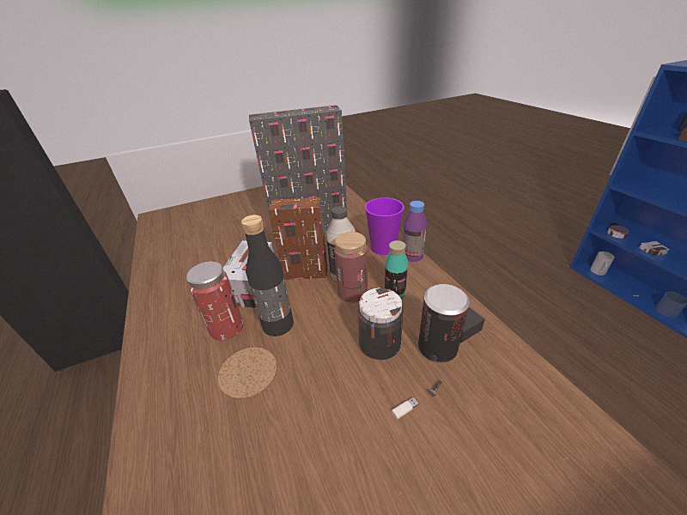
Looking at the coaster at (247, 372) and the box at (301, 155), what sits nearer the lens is the coaster.
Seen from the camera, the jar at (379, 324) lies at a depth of 50.6 cm.
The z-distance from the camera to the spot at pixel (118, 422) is 49.7 cm.
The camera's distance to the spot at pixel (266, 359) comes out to 56.9 cm.
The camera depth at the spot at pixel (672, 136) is 141.6 cm.
